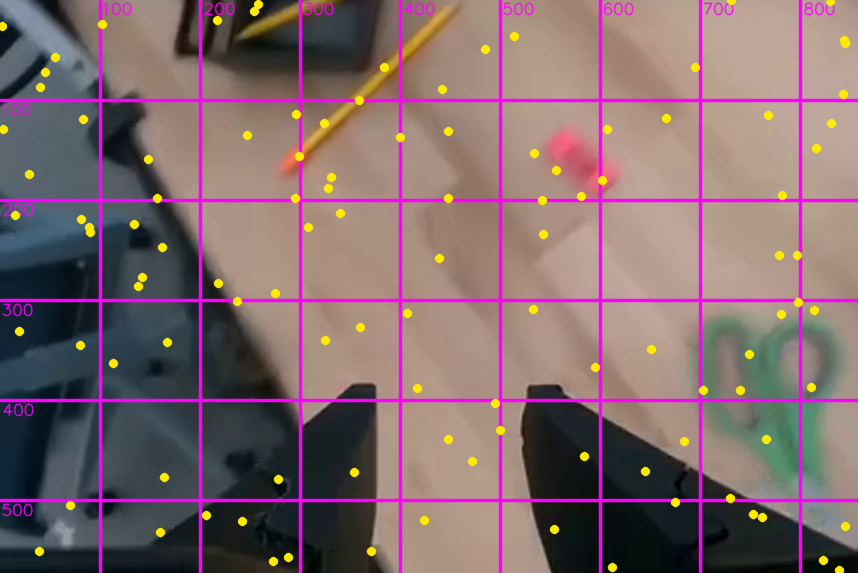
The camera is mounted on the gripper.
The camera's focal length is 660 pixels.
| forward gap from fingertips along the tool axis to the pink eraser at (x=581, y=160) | 34 cm. |
